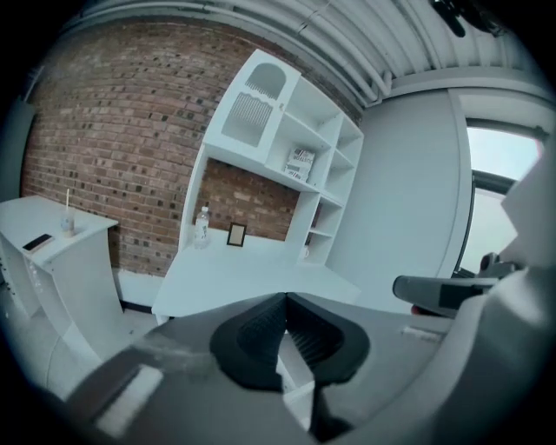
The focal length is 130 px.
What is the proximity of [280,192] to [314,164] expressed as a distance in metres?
0.323

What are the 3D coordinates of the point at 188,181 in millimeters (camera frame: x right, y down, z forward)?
(-574, -268, 698)

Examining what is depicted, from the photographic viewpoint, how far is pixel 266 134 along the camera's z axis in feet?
1.779

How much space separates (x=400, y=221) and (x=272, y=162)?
1.040 meters

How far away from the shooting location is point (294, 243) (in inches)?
35.81

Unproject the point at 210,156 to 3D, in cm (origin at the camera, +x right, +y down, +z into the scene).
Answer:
(-39.2, -38.5, 64.0)

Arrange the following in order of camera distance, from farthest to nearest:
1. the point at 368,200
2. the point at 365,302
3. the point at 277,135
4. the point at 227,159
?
the point at 368,200
the point at 365,302
the point at 277,135
the point at 227,159

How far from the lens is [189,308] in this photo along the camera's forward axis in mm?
282

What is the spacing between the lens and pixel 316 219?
1.153 m

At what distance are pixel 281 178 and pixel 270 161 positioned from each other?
0.178m

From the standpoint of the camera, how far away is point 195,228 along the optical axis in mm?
594

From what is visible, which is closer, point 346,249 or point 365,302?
point 365,302

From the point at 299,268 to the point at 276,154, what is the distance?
0.772m

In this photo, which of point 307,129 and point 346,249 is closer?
point 307,129

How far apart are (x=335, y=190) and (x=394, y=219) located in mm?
525

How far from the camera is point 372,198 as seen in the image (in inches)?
39.61

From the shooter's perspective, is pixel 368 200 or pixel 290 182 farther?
pixel 368 200

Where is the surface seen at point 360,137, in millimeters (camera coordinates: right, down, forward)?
(645, -699, 849)

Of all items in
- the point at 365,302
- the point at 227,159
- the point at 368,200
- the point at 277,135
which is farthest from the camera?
the point at 368,200

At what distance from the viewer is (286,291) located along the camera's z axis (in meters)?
0.529

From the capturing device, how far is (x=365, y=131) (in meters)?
1.111

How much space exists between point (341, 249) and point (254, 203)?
2.974 feet

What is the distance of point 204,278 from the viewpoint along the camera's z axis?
43.1cm
